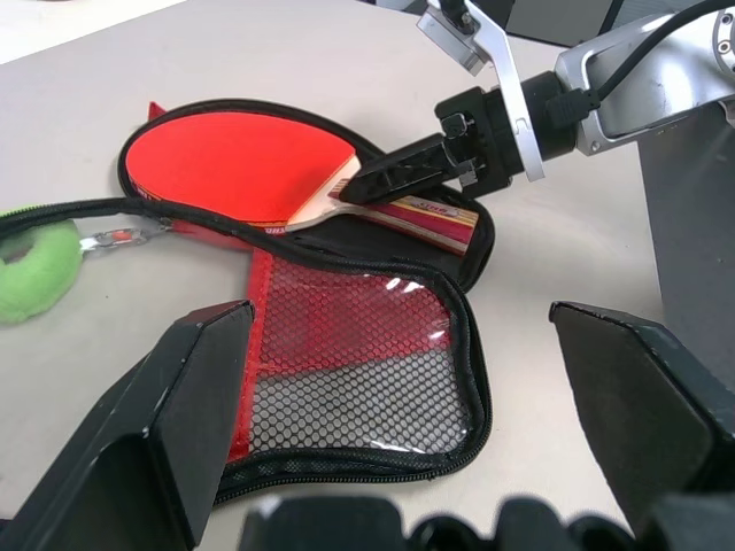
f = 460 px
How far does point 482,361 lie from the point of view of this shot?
about 0.23 m
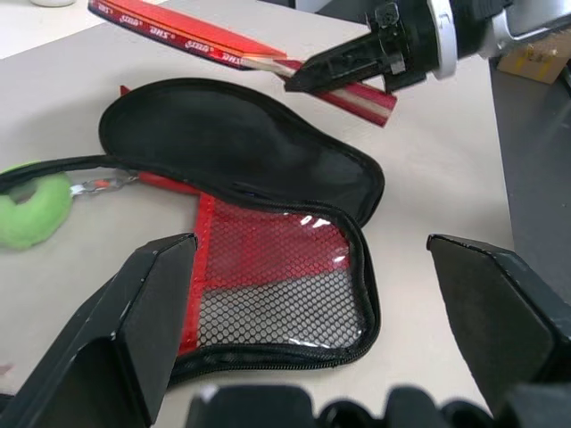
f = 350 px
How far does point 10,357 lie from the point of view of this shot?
about 0.19 m
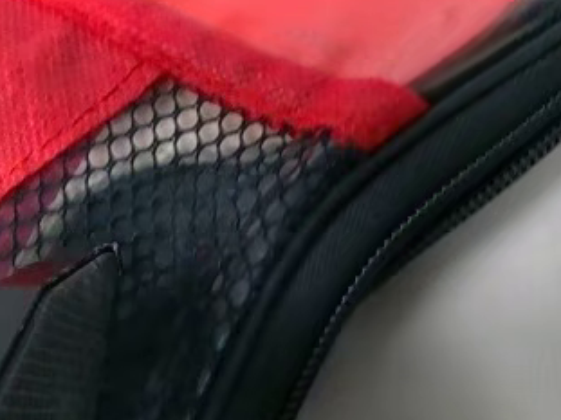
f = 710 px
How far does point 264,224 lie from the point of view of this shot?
about 0.10 m
